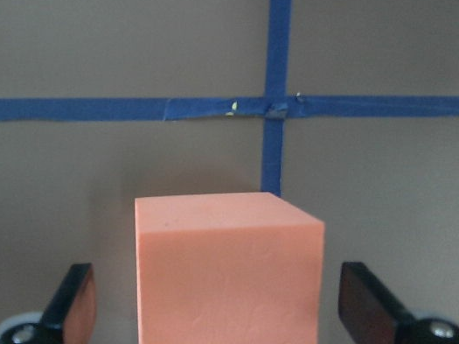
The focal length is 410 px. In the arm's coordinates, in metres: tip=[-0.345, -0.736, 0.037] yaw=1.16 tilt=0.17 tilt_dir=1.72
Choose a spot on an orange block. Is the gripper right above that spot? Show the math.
Orange block: pixel (228, 263)
Going straight down, the gripper lands at: (215, 273)
Error right in the picture ≈ -0.002 m
Error up in the picture ≈ 0.014 m
Picture right, in the arm's axes = (cos(yaw), sin(yaw)) = (cos(1.16), sin(1.16)) = (0.399, 0.917)
Picture up, in the arm's axes = (-sin(yaw), cos(yaw)) = (-0.917, 0.399)
Move = error right · picture right + error up · picture up = -0.002 · (0.399, 0.917) + 0.014 · (-0.917, 0.399) = (-0.014, 0.004) m
Goal = tip + move = (-0.345, -0.736) + (-0.014, 0.004) = (-0.359, -0.732) m
Length of the move = √((-0.014)² + 0.004²) = 0.015 m
Lined up (within 0.02 m)? 0.015 < 0.02, so yes
